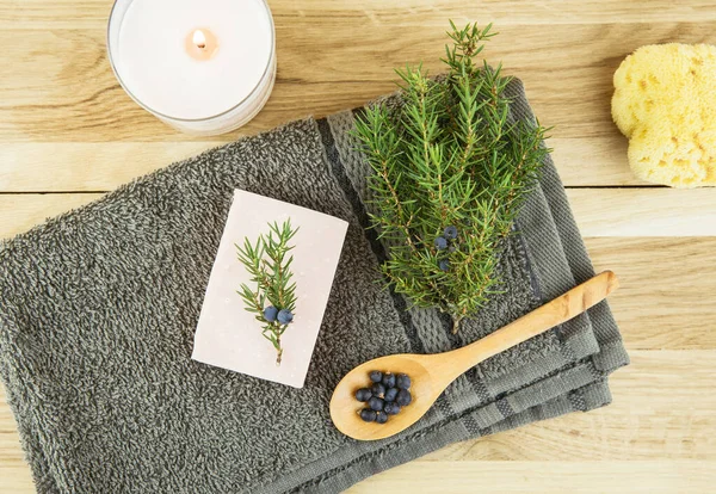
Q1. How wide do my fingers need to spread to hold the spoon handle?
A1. About 1 cm

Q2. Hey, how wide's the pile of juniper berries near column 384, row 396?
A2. About 3 cm

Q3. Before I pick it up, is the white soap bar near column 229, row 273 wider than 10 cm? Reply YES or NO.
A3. NO

